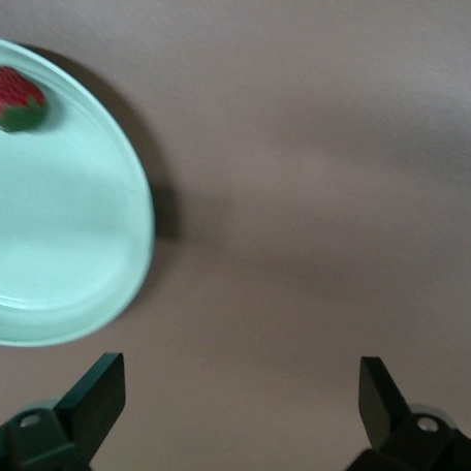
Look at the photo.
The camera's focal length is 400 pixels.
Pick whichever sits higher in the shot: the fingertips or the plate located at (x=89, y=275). the plate located at (x=89, y=275)
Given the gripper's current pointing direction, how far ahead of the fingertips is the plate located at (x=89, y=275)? 0.117 m
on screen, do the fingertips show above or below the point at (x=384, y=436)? above
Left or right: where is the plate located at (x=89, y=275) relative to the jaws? left
